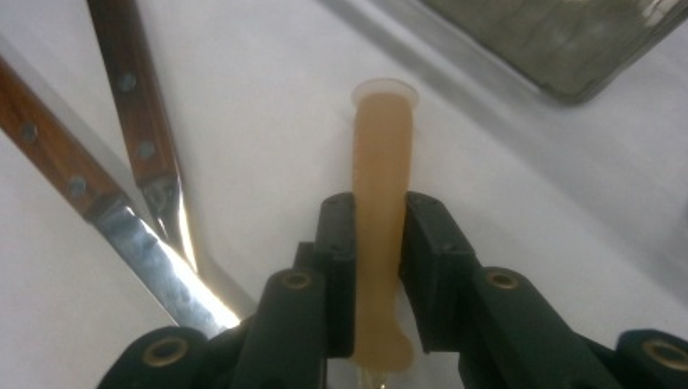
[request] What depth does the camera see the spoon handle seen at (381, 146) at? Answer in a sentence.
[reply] It's roughly 0.089 m from the lens.
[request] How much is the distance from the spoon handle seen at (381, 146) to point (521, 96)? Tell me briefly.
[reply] Somewhere around 0.067 m.
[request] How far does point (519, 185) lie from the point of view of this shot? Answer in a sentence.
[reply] It's roughly 0.118 m from the lens.
